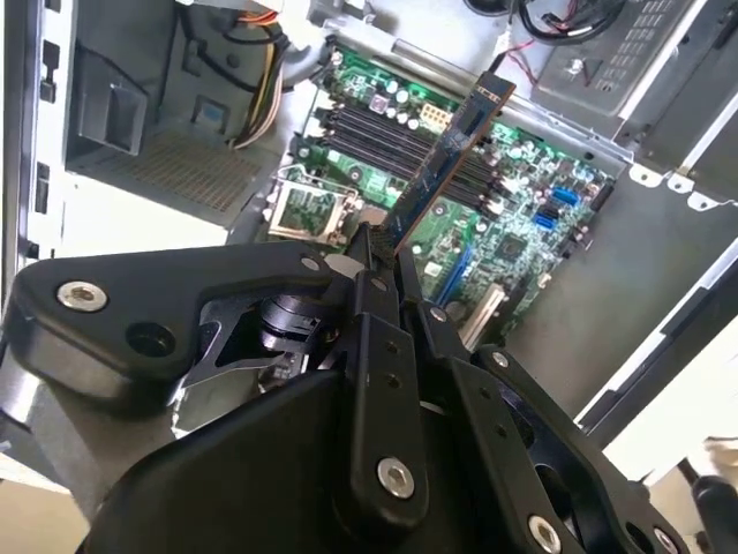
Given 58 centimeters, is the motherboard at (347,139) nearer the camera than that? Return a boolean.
True
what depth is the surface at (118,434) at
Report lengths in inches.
Around 2.5 inches
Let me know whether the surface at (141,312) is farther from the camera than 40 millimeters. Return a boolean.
True
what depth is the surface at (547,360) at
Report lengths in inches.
Around 14.6 inches
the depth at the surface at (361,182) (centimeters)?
Around 36.5 centimeters
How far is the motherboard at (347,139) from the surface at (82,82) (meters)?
Around 0.182 meters
